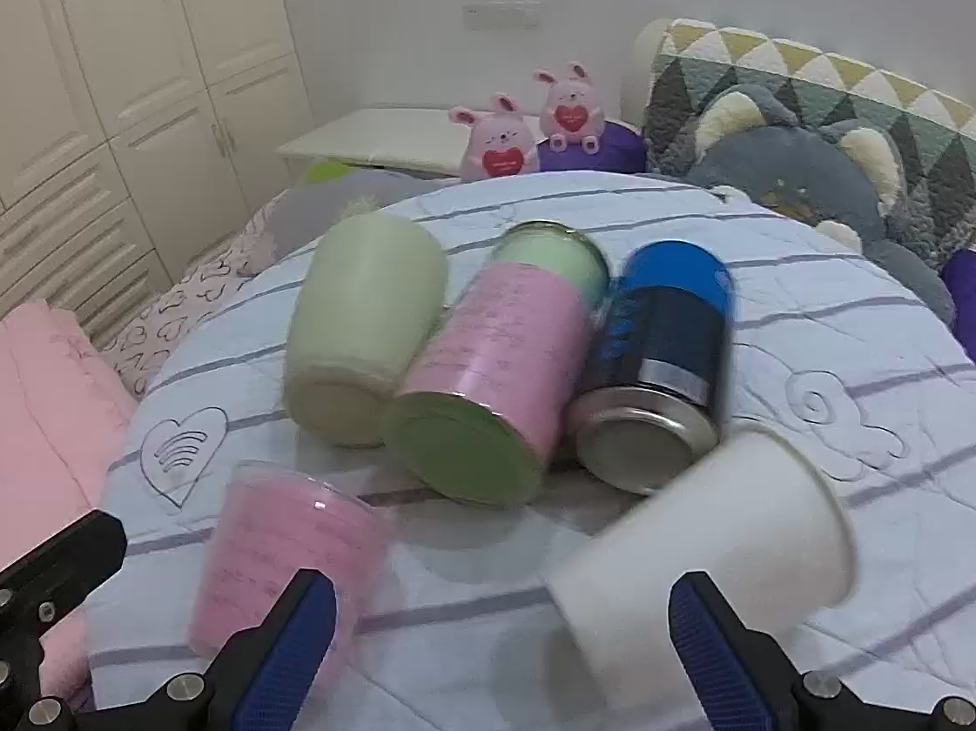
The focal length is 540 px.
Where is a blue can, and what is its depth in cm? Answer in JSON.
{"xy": [647, 407], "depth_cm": 18.5}
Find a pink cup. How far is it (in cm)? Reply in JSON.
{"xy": [284, 521], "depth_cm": 16.3}
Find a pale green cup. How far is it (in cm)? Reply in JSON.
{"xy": [371, 298], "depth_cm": 23.3}
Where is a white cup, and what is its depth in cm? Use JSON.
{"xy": [753, 518], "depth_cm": 14.0}
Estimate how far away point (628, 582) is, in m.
0.143
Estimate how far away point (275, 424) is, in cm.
26.8
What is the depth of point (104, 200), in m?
1.218
